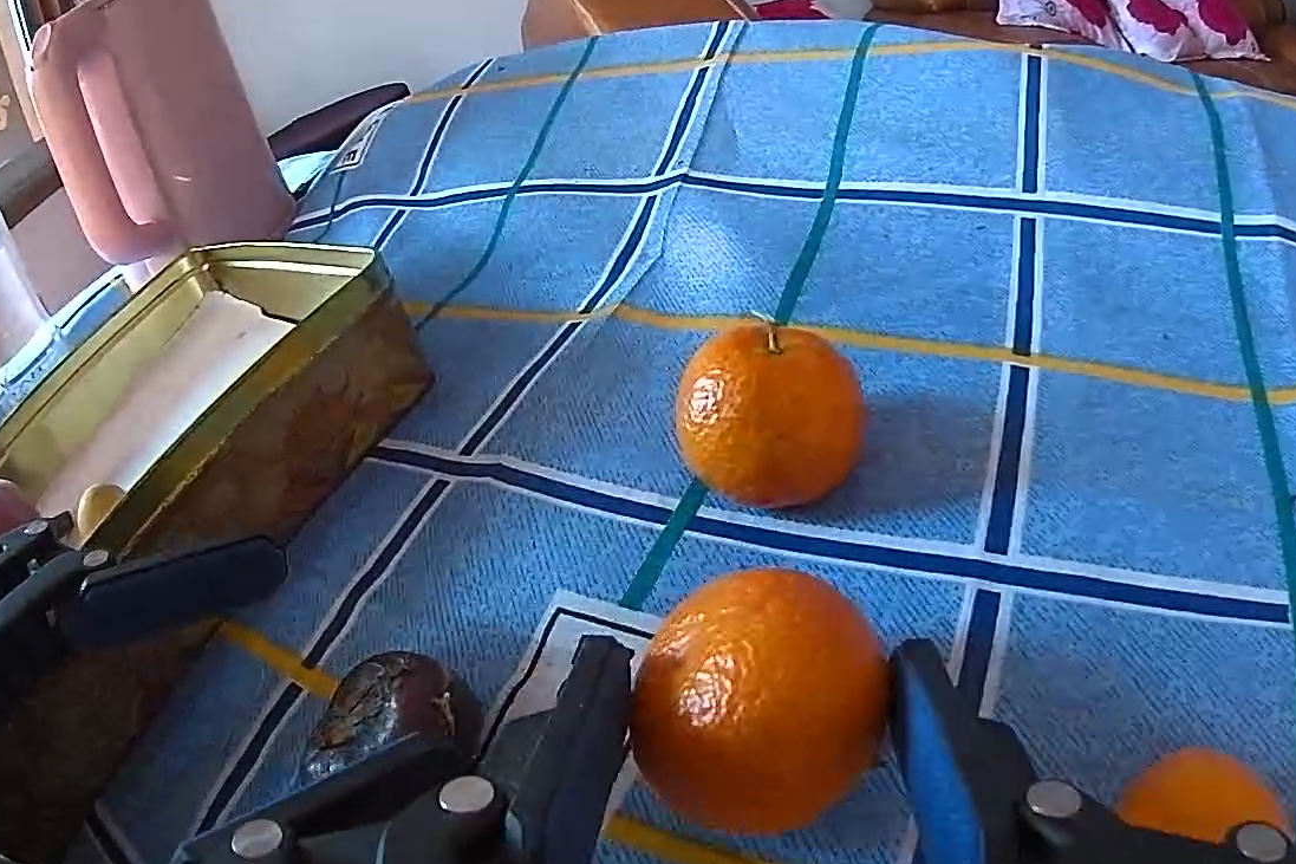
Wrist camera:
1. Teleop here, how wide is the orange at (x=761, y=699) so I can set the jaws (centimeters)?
~4 centimeters
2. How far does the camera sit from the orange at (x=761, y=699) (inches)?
~4 inches
